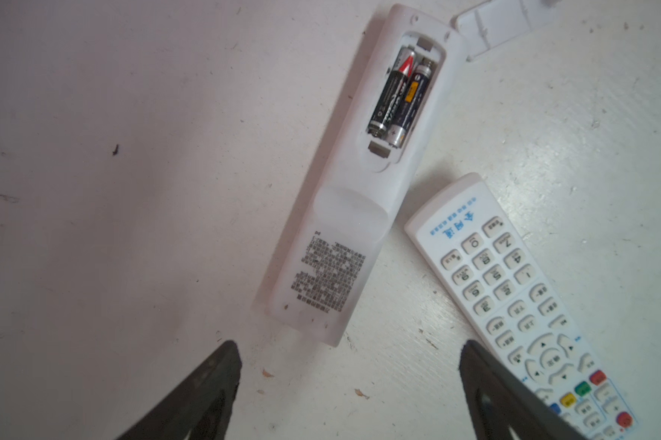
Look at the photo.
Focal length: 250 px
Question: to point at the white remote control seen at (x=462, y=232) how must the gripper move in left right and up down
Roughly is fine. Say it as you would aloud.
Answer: right sixty-three millimetres / up seventeen millimetres

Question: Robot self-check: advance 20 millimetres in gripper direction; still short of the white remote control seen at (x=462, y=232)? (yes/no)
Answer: yes

